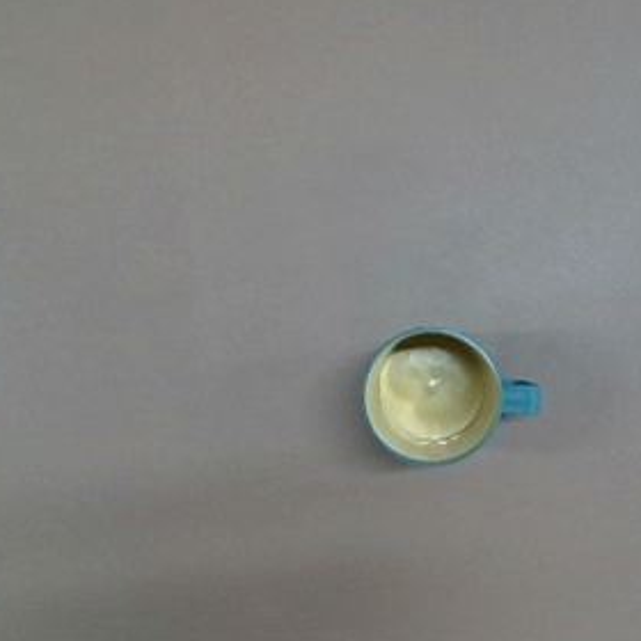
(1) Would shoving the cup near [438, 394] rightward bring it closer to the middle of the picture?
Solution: No.
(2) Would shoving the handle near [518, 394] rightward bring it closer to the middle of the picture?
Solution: No.
